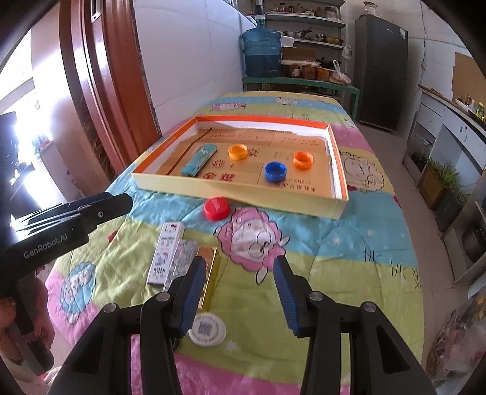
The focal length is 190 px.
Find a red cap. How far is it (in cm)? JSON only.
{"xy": [216, 207], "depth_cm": 21.3}
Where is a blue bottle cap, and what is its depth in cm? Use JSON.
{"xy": [275, 170], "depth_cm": 26.2}
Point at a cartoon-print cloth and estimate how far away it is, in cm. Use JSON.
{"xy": [357, 258], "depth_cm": 16.6}
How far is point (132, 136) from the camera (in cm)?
34.6
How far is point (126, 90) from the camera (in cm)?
27.6
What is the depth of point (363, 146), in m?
0.323
